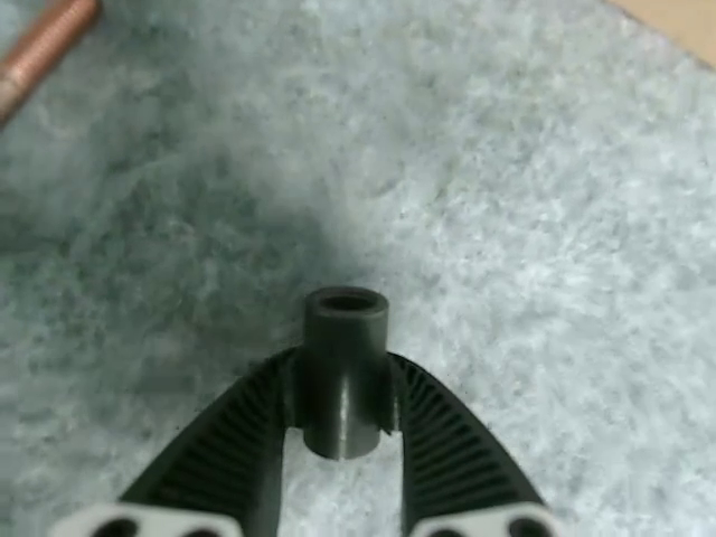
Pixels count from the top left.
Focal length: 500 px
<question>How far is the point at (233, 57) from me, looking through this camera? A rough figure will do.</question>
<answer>I'd estimate 13 centimeters.</answer>
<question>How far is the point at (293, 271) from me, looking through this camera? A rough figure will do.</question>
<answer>I'd estimate 13 centimeters.</answer>
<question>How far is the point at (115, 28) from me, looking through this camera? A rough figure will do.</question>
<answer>I'd estimate 13 centimeters.</answer>
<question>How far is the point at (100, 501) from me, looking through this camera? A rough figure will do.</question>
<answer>I'd estimate 11 centimeters.</answer>
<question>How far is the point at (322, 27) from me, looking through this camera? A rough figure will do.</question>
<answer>I'd estimate 14 centimeters.</answer>
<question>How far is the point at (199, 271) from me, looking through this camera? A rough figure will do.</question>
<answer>I'd estimate 12 centimeters.</answer>
